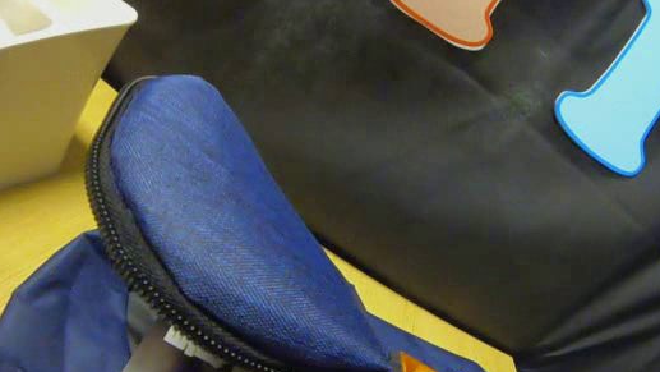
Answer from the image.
Input: Please identify which of the spot at (410, 118) and the spot at (290, 363) is nearest the camera.
Output: The spot at (290, 363) sits closer.
Input: Depth of the spot at (375, 275) from the viewer?
Output: Estimated at 22.5 inches.
Input: Which of the spot at (478, 69) and the spot at (44, 100) is at the greater distance from the camera?
Output: Looks like the spot at (478, 69).
Input: How far into the scene is the spot at (144, 0), counting from the camera?
Output: It's 19.5 inches away.
Input: what's the real distance the spot at (478, 69) to the spot at (375, 275)
Output: About 13.7 inches apart.
Input: I need the actual distance from the spot at (290, 363) to the spot at (44, 100), not the on-screen one.
Output: It's about 12.1 inches.
